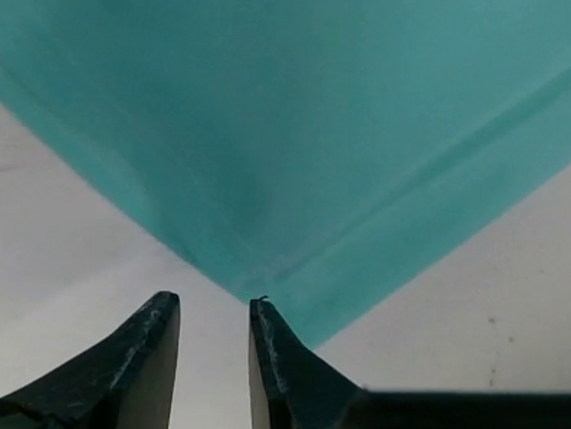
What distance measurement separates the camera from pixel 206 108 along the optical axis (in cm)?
16.4

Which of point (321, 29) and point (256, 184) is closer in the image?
point (321, 29)

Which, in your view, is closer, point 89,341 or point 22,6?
point 22,6

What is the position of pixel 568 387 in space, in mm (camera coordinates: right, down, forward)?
(124, 77, 255)

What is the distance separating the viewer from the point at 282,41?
15.8cm

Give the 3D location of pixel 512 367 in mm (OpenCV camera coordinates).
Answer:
(95, 65, 242)

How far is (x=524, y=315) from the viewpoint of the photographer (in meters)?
0.228

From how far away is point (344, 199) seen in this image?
187mm

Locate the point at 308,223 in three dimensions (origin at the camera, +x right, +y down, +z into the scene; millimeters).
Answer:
(7, 3, 189)

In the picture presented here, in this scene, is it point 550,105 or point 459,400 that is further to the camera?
point 550,105

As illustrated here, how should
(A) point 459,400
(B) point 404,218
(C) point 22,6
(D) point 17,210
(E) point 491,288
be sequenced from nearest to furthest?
(A) point 459,400, (C) point 22,6, (D) point 17,210, (B) point 404,218, (E) point 491,288

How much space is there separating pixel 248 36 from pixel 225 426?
0.159 metres

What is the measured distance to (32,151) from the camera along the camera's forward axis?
161 mm

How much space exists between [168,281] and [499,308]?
0.418 ft

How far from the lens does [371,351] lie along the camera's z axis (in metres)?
0.224

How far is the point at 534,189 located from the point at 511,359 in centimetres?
8.1

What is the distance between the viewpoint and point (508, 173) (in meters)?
0.193

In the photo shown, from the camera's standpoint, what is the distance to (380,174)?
18.5cm

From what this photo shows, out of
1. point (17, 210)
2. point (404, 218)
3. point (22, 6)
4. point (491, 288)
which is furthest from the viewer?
point (491, 288)

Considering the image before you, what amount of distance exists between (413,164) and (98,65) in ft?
0.328

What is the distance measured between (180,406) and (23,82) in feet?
0.452

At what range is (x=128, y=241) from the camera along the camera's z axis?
0.181 metres

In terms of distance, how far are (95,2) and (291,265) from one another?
10.3 cm
